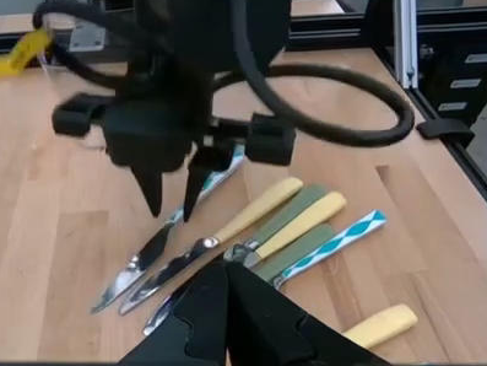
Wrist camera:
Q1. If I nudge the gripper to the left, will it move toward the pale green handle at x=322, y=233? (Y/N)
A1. N.

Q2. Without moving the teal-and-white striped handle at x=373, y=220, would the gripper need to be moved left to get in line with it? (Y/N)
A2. N.

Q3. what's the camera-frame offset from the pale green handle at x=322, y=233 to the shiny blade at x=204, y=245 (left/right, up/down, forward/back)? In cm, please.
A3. 10.7 centimeters to the left, then 1.0 centimeters down, then 0.4 centimeters forward.

